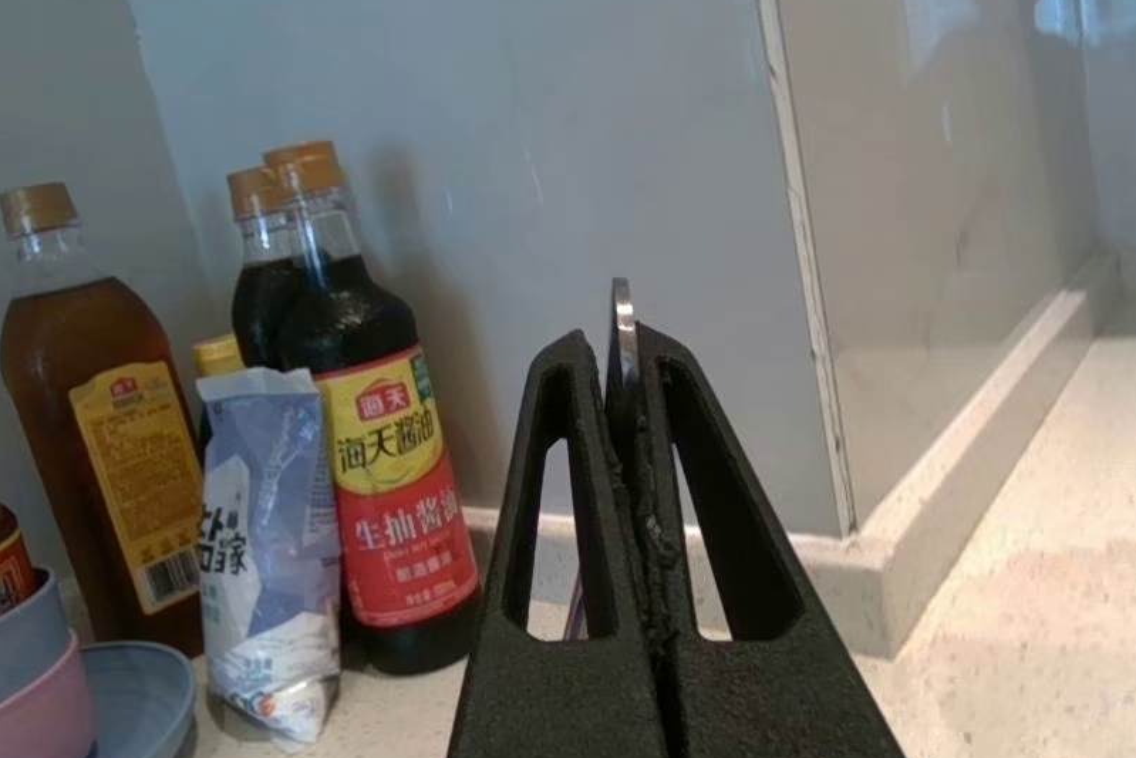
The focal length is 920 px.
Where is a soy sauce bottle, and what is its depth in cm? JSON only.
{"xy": [350, 324], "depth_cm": 41.7}
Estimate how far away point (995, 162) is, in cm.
57.9
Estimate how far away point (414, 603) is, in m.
0.433
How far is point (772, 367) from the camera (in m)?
0.382
